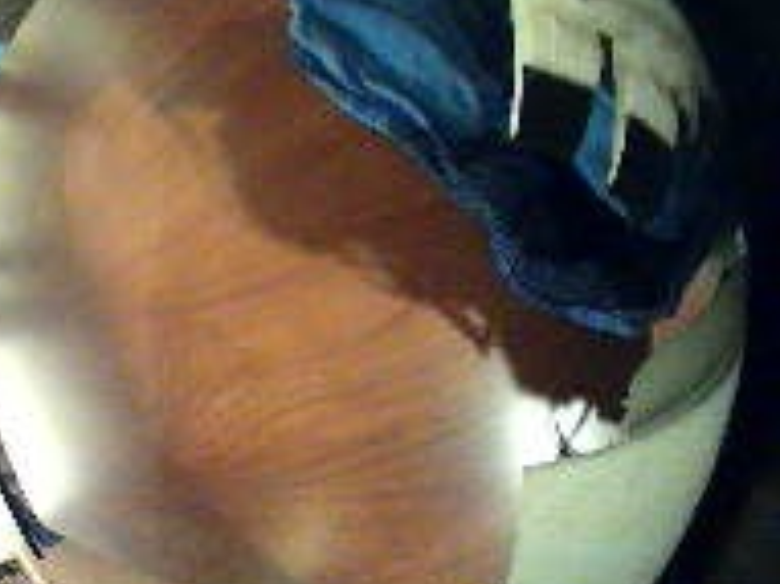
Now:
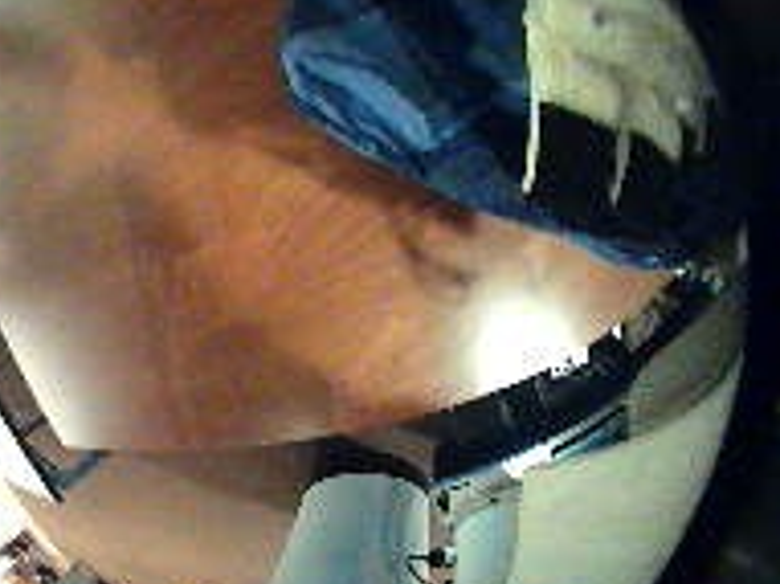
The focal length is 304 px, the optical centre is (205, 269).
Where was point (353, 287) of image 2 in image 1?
[312, 513]
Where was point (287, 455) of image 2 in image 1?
hidden
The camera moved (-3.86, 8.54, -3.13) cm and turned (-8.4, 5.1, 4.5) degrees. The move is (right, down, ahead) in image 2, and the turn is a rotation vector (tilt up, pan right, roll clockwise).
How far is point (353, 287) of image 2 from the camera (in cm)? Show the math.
Same point in image 1: (312, 513)
Lens distortion: too large to triangulate
Estimated depth ≈ 17.1 cm
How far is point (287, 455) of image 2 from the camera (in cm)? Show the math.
Same point in image 1: hidden, so can't triangulate
Estimated depth ≈ 109.1 cm
